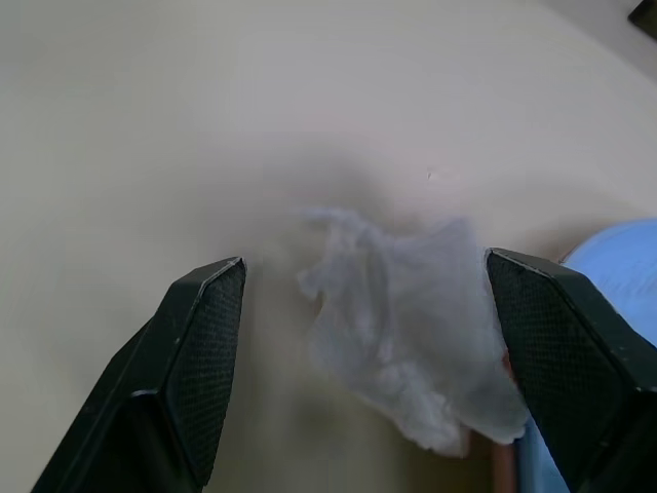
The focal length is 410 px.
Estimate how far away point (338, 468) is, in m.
0.094
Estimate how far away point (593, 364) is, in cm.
6.2
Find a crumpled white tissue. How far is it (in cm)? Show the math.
Pixel: (406, 317)
Edge pixels: (313, 353), (493, 304)
Size in pixels = √((493 - 313)² + (353 - 304)²) = 187 px
Actual size ≈ 4.5 cm
Depth = focal length · actual size / size in pixels = 410 · 4.5 / 187 = 9.9 cm
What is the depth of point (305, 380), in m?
0.102
